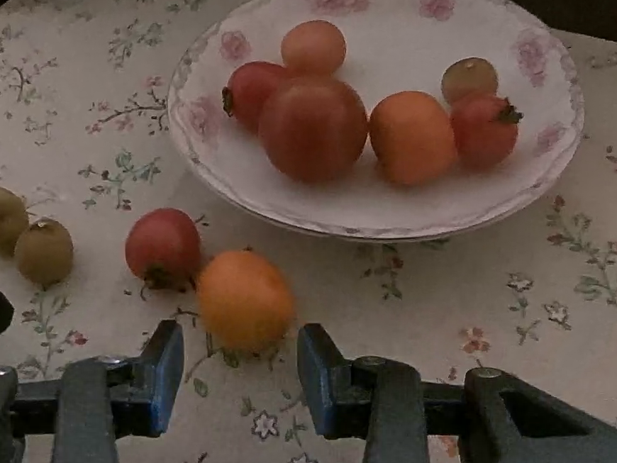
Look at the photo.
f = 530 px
Does the plate or the tomato at pixel x=483, y=121 sit farther from the camera? -> Of the plate and the tomato at pixel x=483, y=121, the one with the larger depth is the plate.
Quick one: is the orange fruit at pixel x=247, y=307 under 2 cm wide? -> no
In this picture, how far from the camera is the orange fruit at pixel x=247, y=307? -> Along the camera's viewing axis, the orange fruit at pixel x=247, y=307 is 16.6 cm out.
For the log: distance between the tomato at pixel x=483, y=121 and the plate at pixel x=408, y=25? -> The 3D distance between the tomato at pixel x=483, y=121 and the plate at pixel x=408, y=25 comes to 10.3 cm.
